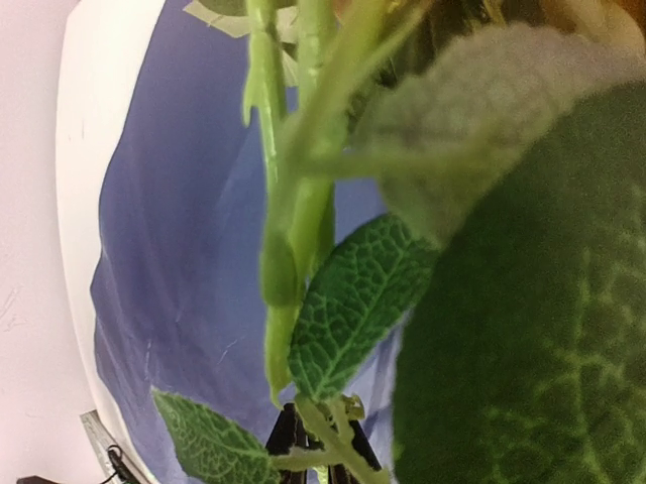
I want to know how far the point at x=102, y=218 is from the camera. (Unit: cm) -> 29.6 cm
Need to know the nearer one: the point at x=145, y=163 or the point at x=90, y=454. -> the point at x=145, y=163
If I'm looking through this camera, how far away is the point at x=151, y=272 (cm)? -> 24.0 cm
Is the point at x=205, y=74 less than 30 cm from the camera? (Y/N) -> Y
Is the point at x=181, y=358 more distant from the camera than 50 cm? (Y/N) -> N
